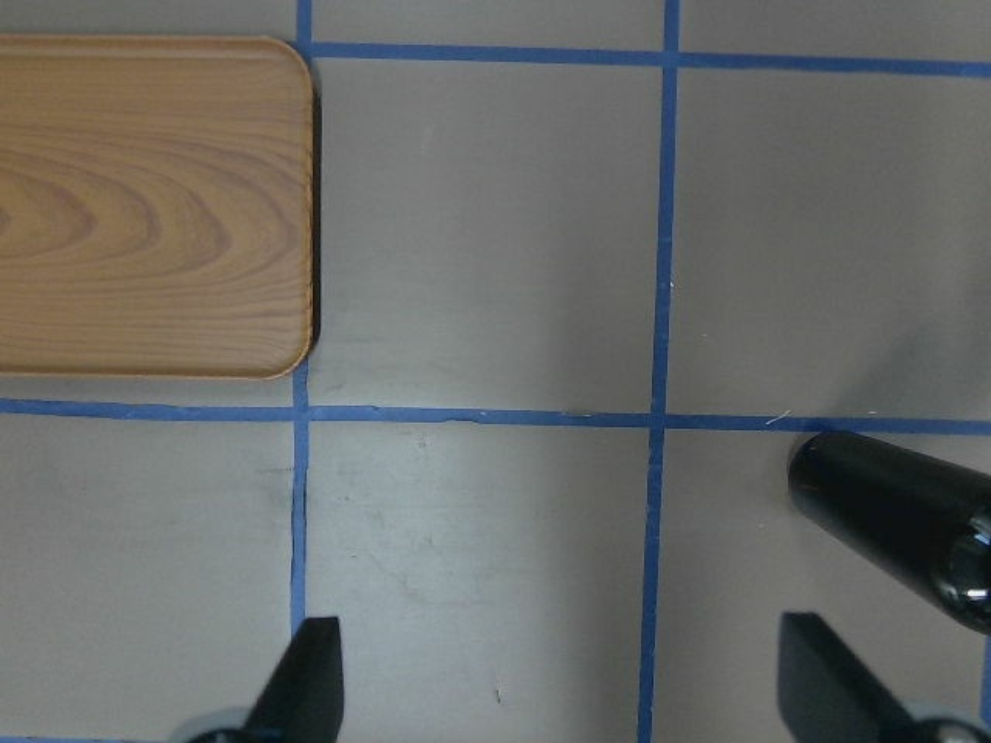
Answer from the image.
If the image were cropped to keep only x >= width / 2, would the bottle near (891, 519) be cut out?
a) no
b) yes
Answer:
a
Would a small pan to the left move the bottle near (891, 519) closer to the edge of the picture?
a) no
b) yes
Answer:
b
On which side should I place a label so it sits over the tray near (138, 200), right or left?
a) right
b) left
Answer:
b
